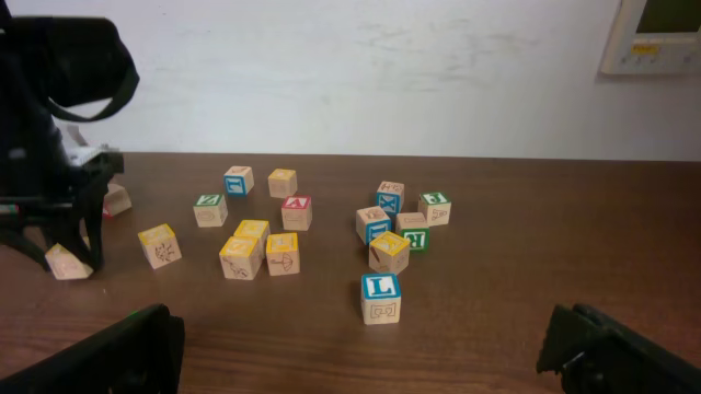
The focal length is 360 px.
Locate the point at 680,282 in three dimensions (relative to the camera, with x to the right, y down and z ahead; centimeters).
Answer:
(32.3, 8.5, 34.2)

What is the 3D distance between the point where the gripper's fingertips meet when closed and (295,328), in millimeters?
226

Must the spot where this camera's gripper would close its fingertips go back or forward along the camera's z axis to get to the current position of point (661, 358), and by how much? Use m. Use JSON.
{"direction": "back", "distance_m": 0.034}

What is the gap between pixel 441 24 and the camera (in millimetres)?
526

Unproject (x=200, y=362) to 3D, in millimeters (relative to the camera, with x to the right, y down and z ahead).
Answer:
(-114, 130, 275)

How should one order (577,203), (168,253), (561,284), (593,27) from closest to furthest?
(561,284) < (168,253) < (577,203) < (593,27)

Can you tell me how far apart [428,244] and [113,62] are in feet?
1.14

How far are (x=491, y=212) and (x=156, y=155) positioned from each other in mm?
577

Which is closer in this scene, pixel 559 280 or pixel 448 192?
pixel 559 280

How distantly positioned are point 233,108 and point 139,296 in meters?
0.37

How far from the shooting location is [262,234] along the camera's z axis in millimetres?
375

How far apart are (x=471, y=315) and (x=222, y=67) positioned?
1.702 ft

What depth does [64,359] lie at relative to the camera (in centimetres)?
6.1

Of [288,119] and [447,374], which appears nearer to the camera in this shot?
[447,374]

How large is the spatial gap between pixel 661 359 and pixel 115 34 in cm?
37.7

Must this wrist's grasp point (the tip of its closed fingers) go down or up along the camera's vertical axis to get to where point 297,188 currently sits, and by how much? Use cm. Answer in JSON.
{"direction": "up", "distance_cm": 4.5}

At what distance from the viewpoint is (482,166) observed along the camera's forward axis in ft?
1.91

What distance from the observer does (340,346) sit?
0.29 meters

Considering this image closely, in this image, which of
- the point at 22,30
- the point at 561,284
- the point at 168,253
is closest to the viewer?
the point at 22,30

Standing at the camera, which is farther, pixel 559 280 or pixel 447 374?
pixel 559 280

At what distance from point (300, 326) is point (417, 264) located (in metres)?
0.14

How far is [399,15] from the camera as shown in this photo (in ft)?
1.72

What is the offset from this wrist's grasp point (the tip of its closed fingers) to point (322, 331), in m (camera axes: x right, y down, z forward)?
(-0.021, 0.080, 0.205)

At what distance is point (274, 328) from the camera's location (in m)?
0.30

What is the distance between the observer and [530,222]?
1.436 ft

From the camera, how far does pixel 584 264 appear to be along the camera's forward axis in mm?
368

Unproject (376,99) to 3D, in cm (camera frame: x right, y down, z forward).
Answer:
(4.8, -16.0, 58.8)
